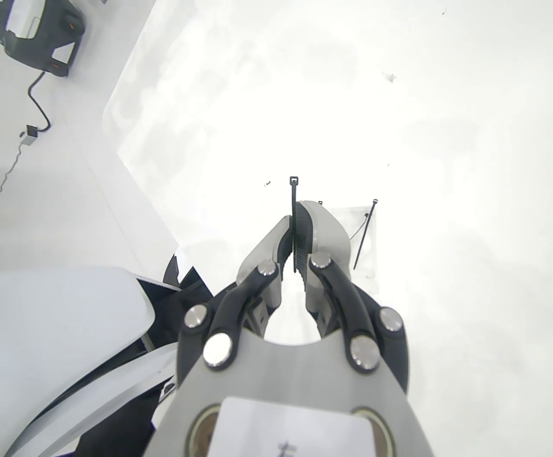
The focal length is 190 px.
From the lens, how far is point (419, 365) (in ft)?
0.706

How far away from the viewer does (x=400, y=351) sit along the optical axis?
61mm

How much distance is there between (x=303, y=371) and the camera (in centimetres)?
5.4

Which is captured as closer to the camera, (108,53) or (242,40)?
(242,40)

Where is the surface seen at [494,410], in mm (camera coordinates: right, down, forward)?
(202, 196, 189)

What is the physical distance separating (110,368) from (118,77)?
229.9 centimetres

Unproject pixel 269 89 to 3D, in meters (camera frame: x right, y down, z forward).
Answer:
(-0.036, -0.193, 0.298)

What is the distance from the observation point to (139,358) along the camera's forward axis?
32.4 cm

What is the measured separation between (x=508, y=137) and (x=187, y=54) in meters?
0.508

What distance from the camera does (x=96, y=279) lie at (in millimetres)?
322

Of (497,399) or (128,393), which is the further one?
(128,393)

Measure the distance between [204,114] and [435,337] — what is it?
0.467m

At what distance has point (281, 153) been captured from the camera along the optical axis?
0.288m

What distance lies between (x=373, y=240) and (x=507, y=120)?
0.179 metres

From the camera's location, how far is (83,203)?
1.843m

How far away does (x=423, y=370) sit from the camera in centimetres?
21.3

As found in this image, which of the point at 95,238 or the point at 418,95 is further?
the point at 95,238

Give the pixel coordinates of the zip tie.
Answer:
(293, 190)
